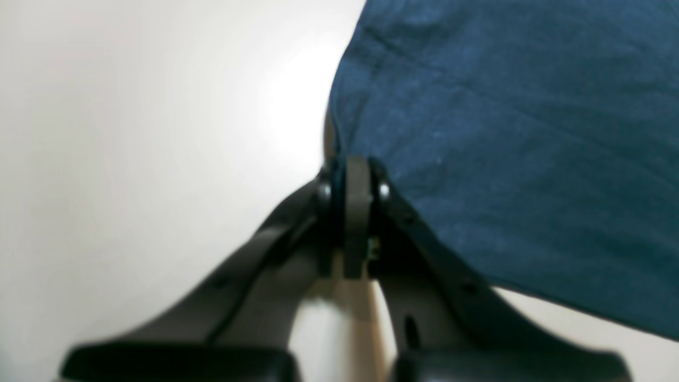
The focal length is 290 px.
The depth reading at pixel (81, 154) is 11.4 centimeters.
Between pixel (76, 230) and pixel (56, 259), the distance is 1.2 centimeters.
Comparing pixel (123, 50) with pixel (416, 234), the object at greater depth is pixel (123, 50).
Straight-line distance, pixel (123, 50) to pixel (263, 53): 6.0 centimeters.
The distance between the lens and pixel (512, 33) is 15.5 centimeters.
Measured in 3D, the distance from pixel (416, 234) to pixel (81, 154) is 13.2 centimeters.
